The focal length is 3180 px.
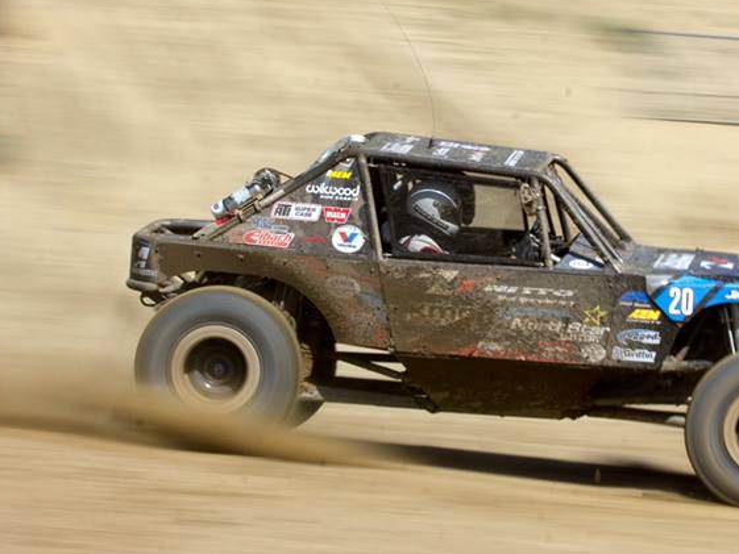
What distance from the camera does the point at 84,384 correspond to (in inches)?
710

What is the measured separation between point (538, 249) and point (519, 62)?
1730 cm

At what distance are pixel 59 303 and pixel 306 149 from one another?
6.22m

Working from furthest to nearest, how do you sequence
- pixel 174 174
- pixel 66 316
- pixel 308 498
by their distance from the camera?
pixel 174 174 > pixel 66 316 > pixel 308 498

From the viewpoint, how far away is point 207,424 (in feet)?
53.6

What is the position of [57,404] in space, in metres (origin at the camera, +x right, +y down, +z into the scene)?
(-1.73, 0.71, 17.68)

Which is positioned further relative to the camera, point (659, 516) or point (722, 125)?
point (722, 125)

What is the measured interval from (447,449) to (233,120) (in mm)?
13115

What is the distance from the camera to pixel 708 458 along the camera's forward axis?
15811 mm

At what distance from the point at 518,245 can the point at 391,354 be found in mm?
916

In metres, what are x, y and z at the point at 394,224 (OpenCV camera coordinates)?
(0.13, -0.27, 16.35)

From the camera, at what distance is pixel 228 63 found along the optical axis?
32832mm

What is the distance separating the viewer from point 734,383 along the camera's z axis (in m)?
15.7

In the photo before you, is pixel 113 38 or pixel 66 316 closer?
pixel 66 316

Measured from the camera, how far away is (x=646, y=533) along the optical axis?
46.5ft

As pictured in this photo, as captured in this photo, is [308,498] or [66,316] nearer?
[308,498]

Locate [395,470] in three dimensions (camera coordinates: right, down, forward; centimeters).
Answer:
(14, 101, 1656)

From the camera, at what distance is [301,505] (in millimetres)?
14252

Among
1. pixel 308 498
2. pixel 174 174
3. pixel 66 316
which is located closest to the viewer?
pixel 308 498

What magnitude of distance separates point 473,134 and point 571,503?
1662 cm

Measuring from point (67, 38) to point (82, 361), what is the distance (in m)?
14.1

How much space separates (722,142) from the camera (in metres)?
31.4

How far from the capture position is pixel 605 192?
98.6ft
